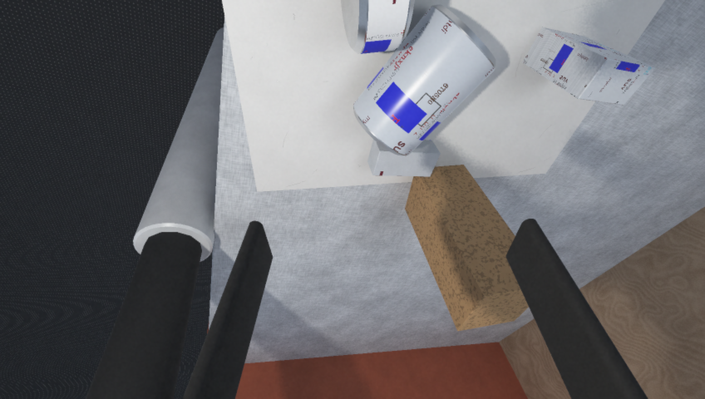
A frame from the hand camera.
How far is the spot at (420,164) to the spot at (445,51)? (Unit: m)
0.145
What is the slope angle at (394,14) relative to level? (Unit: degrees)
11
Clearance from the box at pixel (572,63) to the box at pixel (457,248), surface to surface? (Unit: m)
0.135
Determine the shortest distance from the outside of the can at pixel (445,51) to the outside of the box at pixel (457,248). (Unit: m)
0.073
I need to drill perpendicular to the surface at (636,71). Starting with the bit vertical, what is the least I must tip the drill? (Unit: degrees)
0
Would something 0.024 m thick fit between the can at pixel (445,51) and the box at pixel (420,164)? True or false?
False.
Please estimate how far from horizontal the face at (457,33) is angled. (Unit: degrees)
42
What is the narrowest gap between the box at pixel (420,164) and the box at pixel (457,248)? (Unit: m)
0.008
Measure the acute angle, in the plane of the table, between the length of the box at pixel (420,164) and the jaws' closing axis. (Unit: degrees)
12
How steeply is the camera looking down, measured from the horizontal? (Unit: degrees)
44
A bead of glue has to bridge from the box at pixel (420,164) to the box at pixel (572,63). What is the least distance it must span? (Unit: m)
0.120
